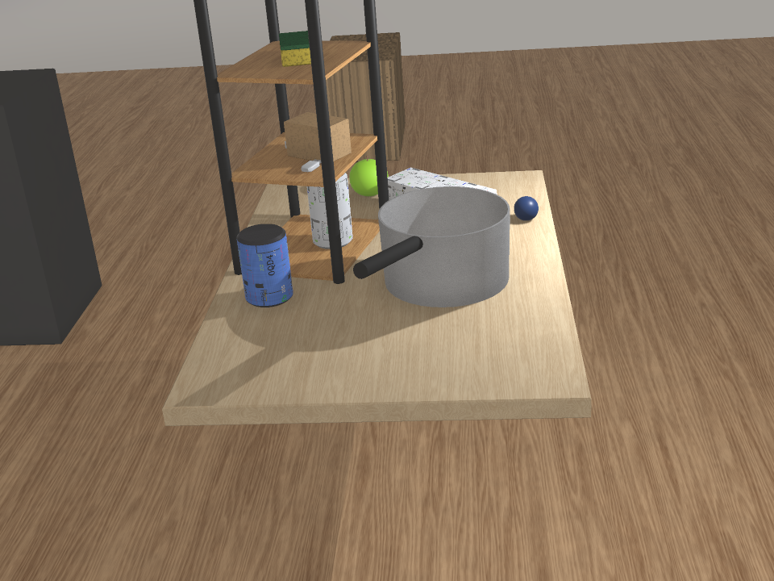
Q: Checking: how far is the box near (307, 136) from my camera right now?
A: 1.60 m
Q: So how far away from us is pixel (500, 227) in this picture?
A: 1.47 m
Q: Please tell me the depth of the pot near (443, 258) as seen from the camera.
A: 1.45 m
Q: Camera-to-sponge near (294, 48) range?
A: 1.52 m
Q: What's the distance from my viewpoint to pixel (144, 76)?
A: 6.11 m
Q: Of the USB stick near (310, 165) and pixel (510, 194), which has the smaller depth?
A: The USB stick near (310, 165)
